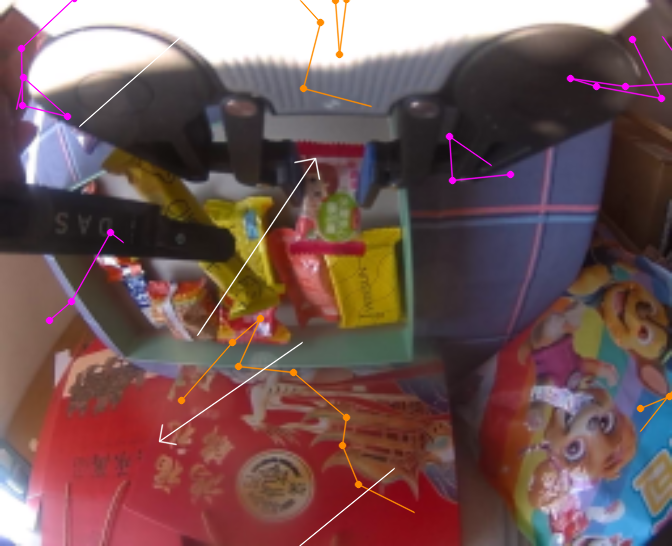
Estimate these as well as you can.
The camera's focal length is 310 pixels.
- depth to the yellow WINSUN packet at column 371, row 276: 10.6 inches
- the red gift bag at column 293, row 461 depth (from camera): 9.6 inches
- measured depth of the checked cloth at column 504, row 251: 10.5 inches
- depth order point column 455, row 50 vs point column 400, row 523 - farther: point column 400, row 523
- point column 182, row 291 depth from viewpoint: 11.5 inches
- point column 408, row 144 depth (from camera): 2.9 inches
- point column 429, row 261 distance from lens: 11.0 inches
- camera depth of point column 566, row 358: 9.8 inches
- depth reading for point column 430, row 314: 12.7 inches
